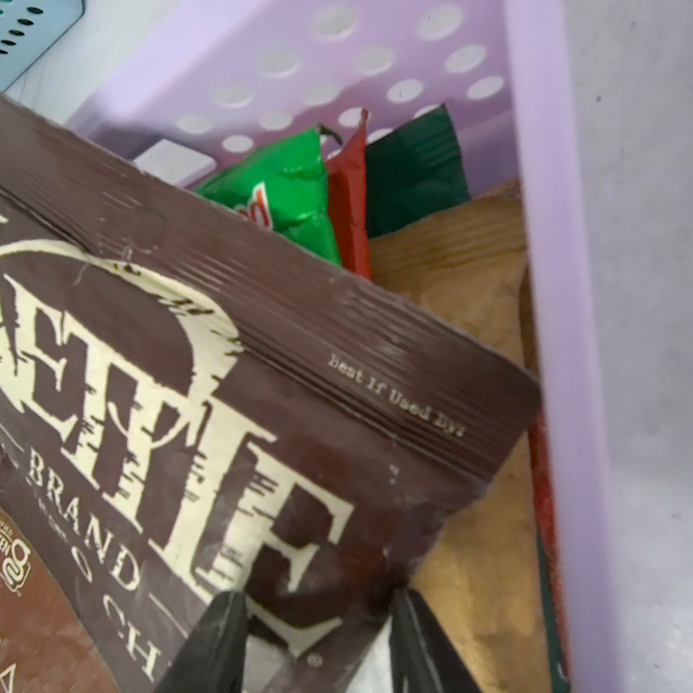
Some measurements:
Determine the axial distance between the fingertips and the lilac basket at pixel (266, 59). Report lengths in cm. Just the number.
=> 4.8
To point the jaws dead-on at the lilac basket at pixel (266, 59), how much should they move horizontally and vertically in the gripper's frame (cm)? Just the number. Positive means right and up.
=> -1.2, 10.2
